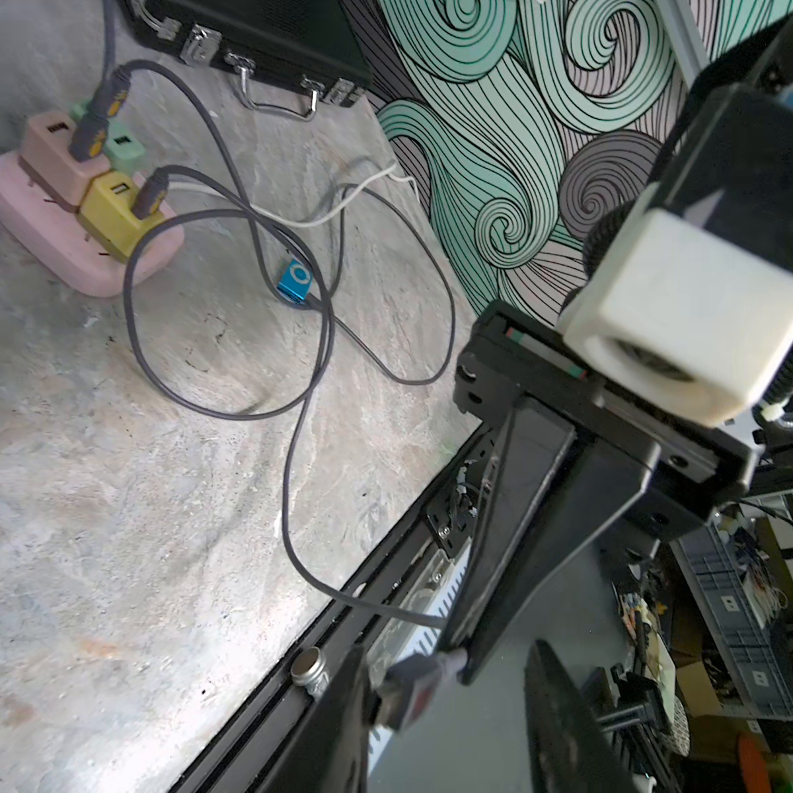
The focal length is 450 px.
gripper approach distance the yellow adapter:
0.26 m
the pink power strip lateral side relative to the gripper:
left
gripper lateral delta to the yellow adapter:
left 0.23 m
